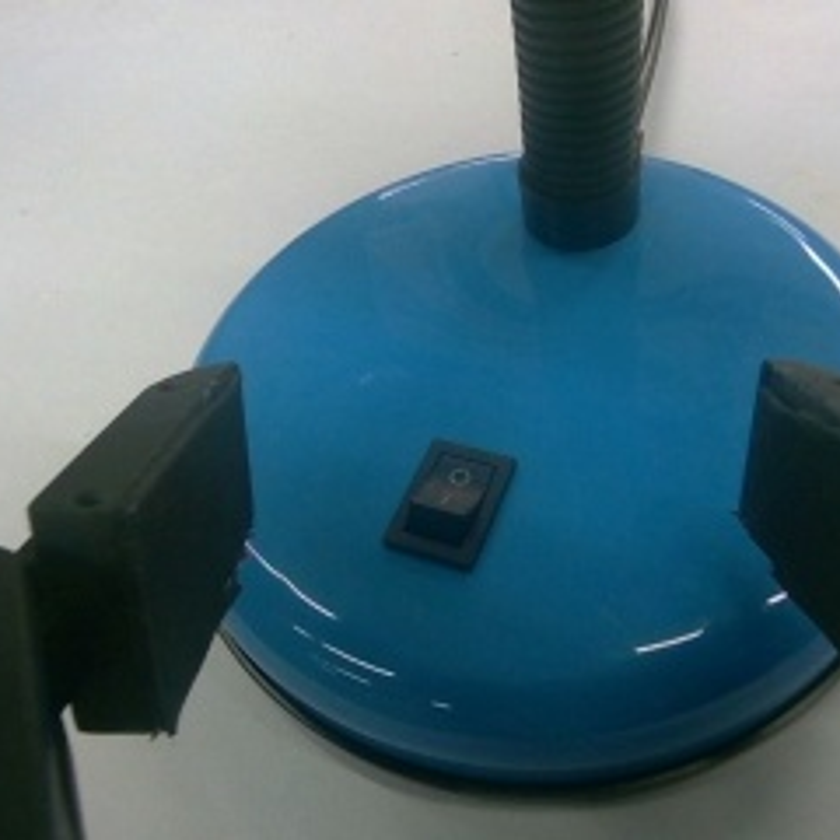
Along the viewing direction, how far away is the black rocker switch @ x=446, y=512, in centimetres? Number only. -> 11.9
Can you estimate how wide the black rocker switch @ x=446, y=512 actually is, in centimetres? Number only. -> 1.4
